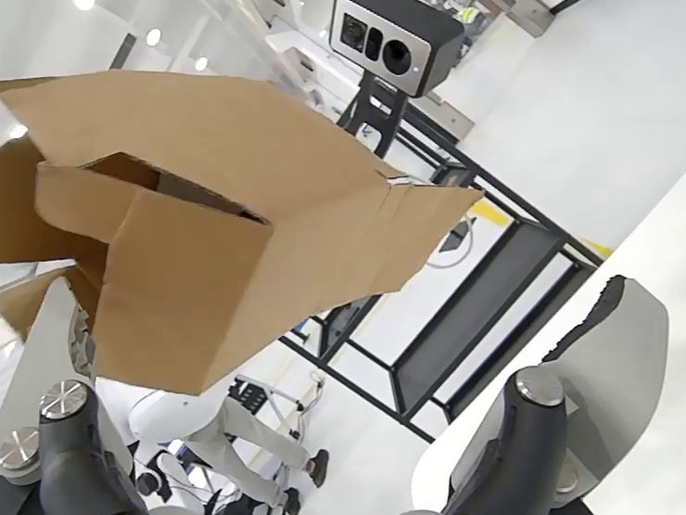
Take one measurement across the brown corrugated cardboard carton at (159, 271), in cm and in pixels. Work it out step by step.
Real size ≈ 12.1 cm
Edge pixels: (106, 376), (257, 82)
Size in pixels = √((257 - 106)² + (376 - 82)²) = 331 px
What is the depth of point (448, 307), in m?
1.403
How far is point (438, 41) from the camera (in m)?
0.212
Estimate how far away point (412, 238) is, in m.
0.225
